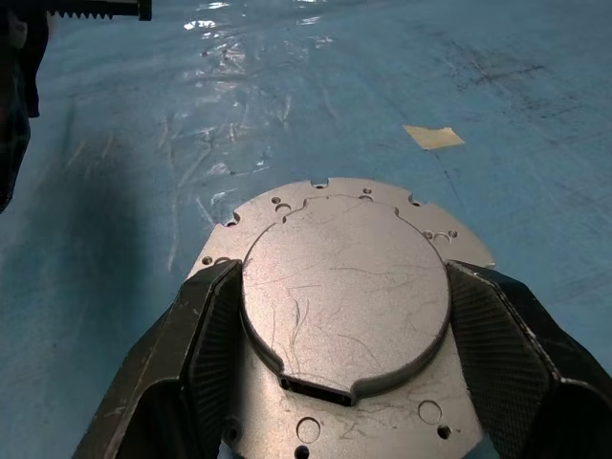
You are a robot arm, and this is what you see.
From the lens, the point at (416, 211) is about 118mm away.
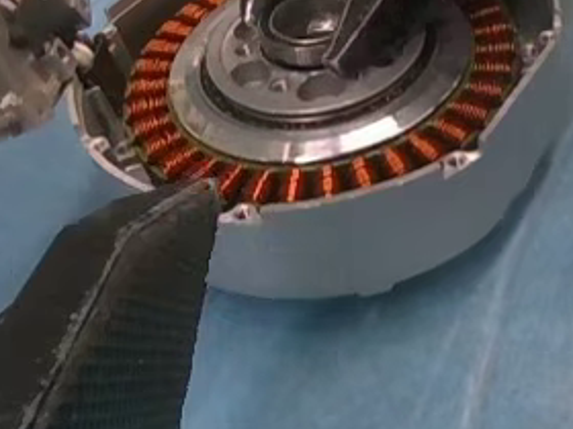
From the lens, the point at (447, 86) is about 131mm away.
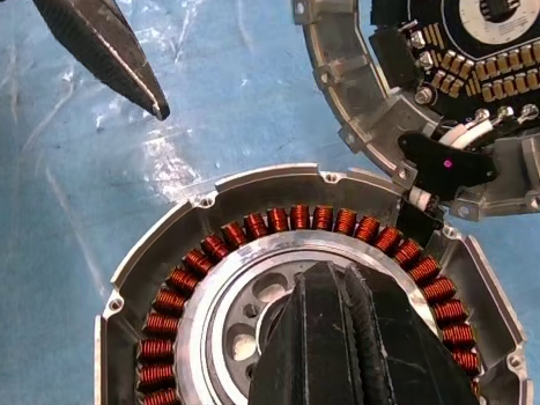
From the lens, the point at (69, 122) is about 178mm away.
